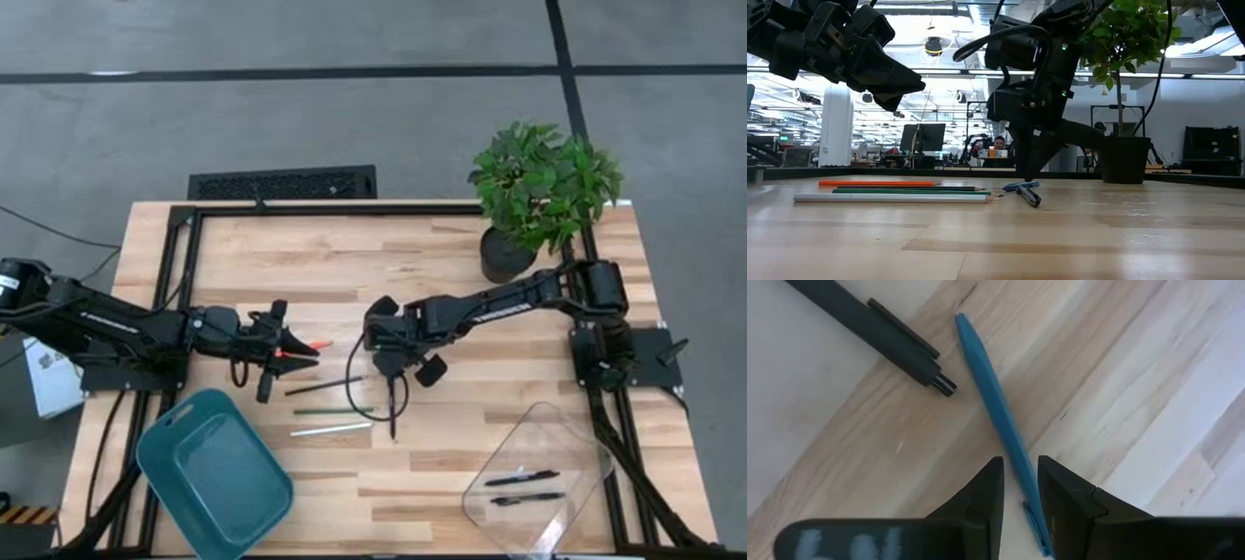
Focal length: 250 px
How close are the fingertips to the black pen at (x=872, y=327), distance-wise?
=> Distance is 3.0 inches.
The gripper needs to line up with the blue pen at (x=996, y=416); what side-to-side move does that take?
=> About 0.4 inches to the left, I think.
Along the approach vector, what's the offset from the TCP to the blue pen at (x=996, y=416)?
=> Roughly 0.4 inches ahead of the tips.
